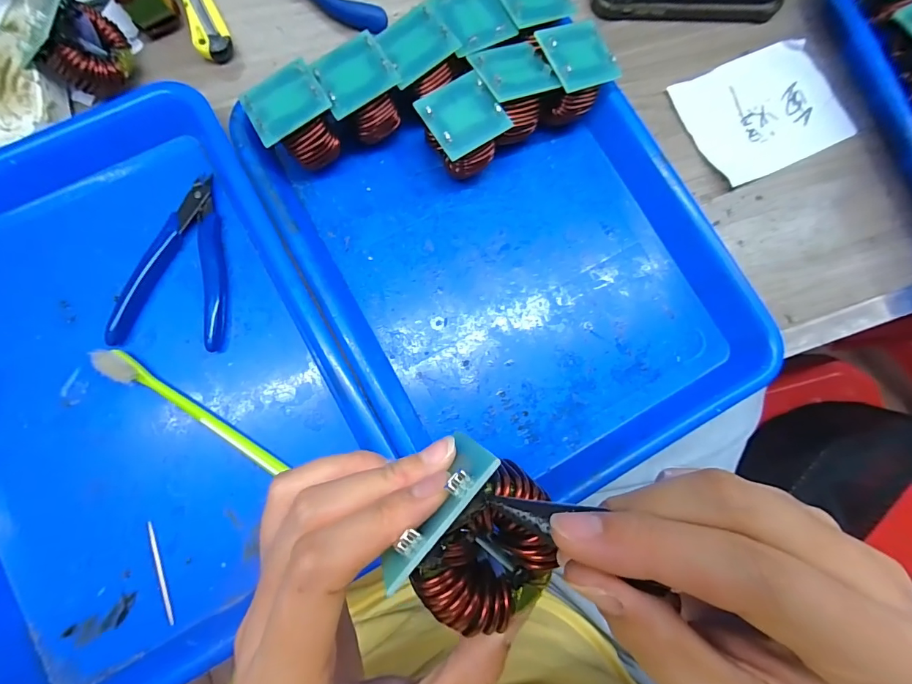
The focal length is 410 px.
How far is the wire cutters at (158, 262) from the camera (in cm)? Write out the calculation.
Endpoints: (208, 175), (208, 351)
True span: about 11.7 cm
Span in pixels = 351 - 175 = 176 px
Depth = focal length * true span / span in pixels = 410 * 11.7 / 176 = 27.3 cm
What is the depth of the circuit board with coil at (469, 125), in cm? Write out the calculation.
Endpoints: (440, 87), (487, 165)
True span: about 6.1 cm
Span in pixels = sqrt((487 - 440)^2 + (165 - 87)^2) = 91 px
Depth = focal length * true span / span in pixels = 410 * 6.1 / 91 = 27.5 cm
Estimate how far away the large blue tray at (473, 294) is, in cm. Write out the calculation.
Endpoints: (235, 109), (731, 463)
True span: about 40.8 cm
Span in pixels = sqrt((731 - 235)^2 + (463 - 109)^2) = 609 px
Depth = focal length * true span / span in pixels = 410 * 40.8 / 609 = 27.5 cm
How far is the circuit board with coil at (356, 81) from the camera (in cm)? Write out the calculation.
Endpoints: (336, 48), (389, 136)
True span: about 6.9 cm
Span in pixels = sqrt((389 - 336)^2 + (136 - 48)^2) = 103 px
Depth = focal length * true span / span in pixels = 410 * 6.9 / 103 = 27.5 cm
